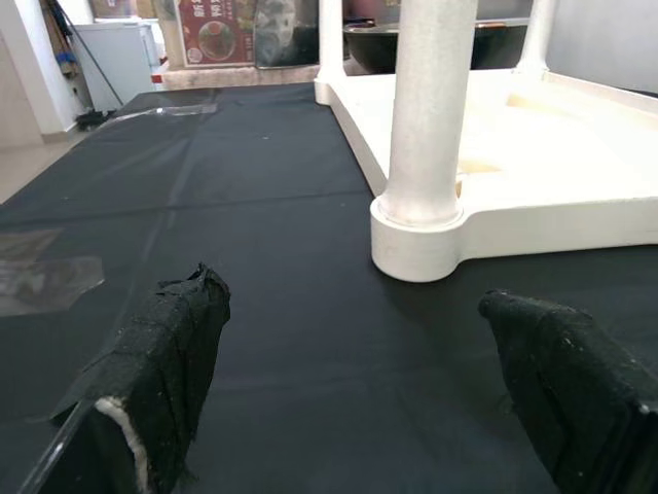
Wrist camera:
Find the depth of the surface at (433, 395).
0.167m
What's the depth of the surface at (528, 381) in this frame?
0.083m
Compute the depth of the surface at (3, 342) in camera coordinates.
0.201m
